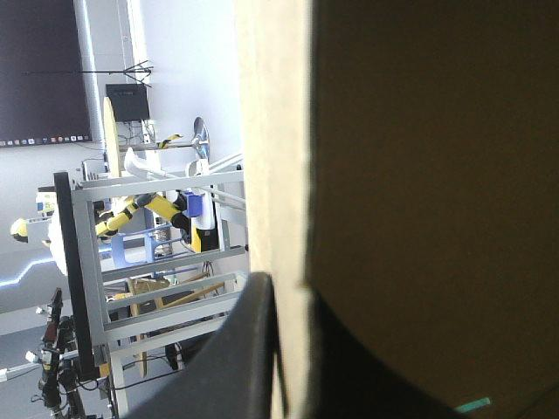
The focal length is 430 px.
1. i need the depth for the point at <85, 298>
It's 1492 mm away.
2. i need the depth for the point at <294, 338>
It's 86 mm away.
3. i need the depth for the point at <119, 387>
It's 2136 mm away.
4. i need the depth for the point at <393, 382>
It's 67 mm away.
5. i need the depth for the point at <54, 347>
It's 2069 mm away.
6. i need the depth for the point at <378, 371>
It's 70 mm away.
